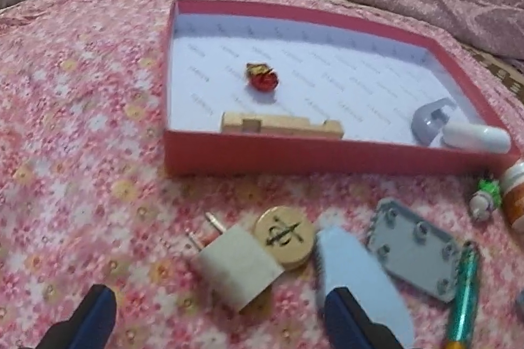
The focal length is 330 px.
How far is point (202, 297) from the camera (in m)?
0.144
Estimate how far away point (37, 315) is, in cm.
13.0
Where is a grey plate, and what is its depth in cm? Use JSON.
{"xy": [420, 247], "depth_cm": 16.2}
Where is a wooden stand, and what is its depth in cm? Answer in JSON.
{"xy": [281, 123], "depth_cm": 19.0}
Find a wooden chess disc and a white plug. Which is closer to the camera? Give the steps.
Wooden chess disc: pixel (284, 236), depth ≈ 15.1 cm
White plug: pixel (240, 271), depth ≈ 12.8 cm
Compare the depths: 12.8 < 15.1
Answer: white plug
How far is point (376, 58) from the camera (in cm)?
28.0
